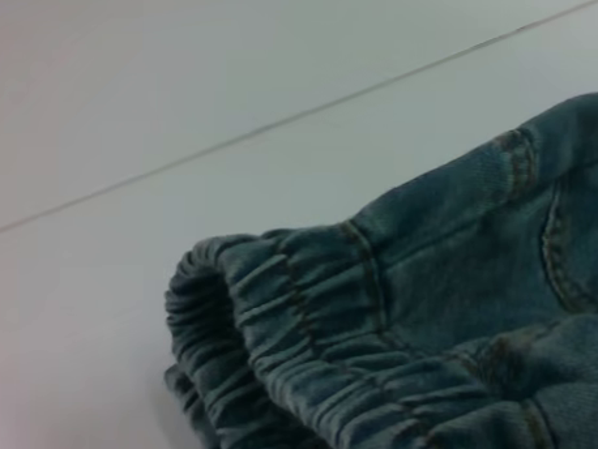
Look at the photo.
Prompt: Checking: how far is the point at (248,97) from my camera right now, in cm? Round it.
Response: 44 cm

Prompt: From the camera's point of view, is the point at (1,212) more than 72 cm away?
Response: Nope

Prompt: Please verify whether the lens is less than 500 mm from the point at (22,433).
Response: Yep

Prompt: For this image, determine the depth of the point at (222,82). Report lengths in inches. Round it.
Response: 18 in

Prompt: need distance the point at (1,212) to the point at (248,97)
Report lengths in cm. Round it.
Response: 14 cm

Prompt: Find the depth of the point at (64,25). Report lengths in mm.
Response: 555 mm

